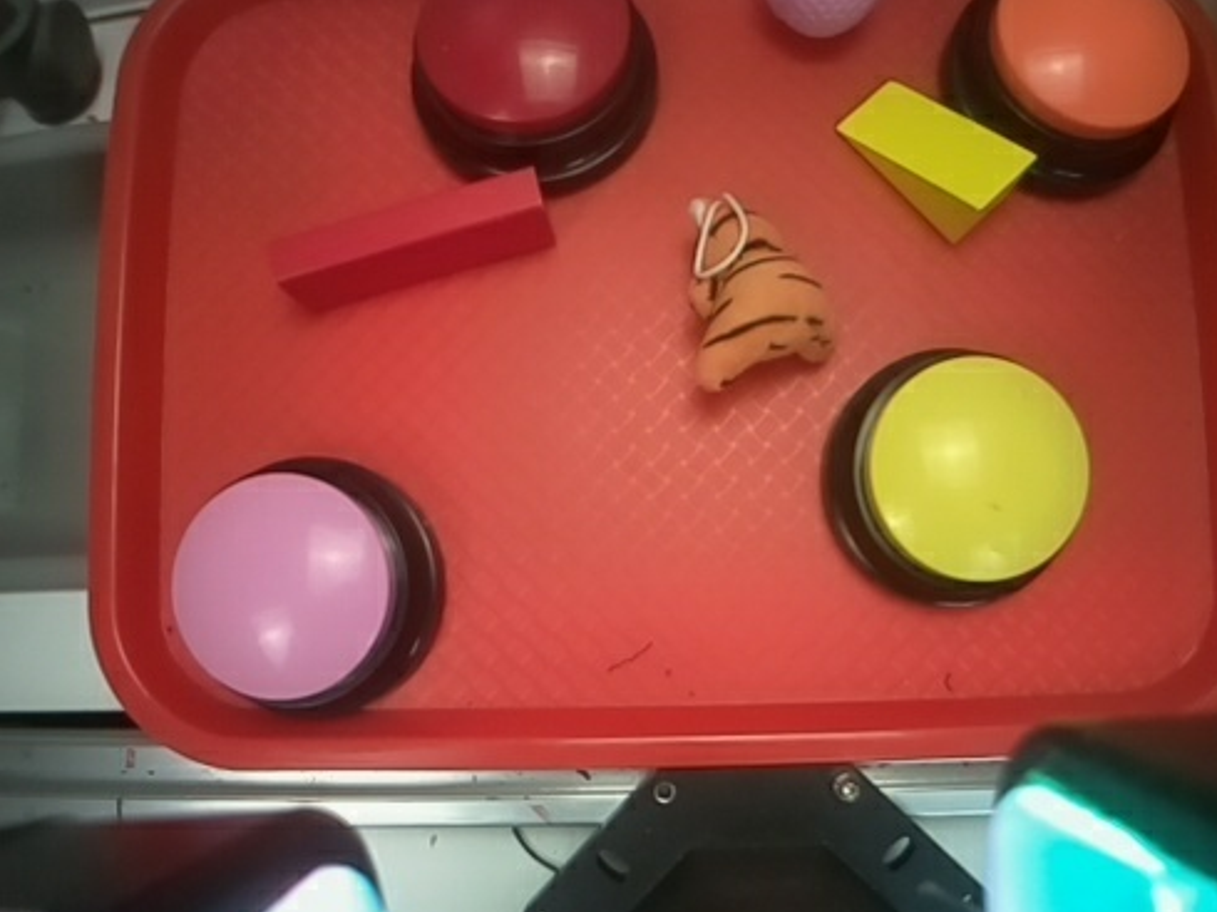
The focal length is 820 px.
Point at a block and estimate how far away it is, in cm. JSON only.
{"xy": [413, 234], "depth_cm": 26.7}
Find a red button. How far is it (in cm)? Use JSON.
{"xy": [535, 55], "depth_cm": 26.2}
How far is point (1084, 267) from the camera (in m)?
0.296
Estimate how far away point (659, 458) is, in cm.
28.8
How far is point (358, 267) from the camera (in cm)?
27.1
